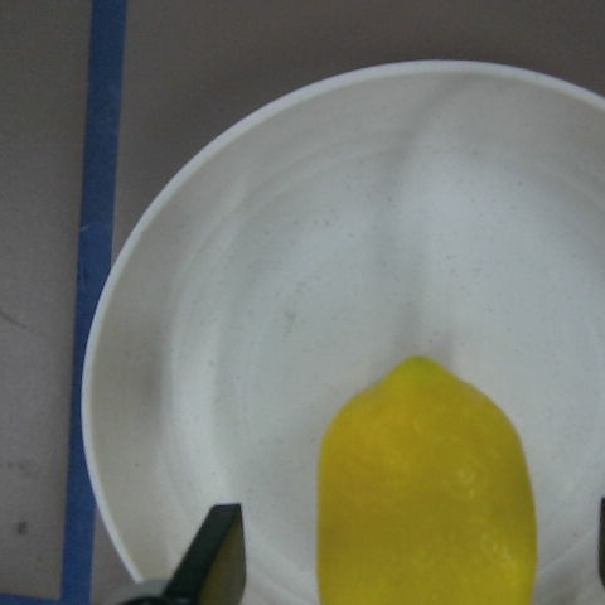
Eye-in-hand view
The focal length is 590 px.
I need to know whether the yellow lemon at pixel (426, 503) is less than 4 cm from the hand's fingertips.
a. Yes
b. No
a.
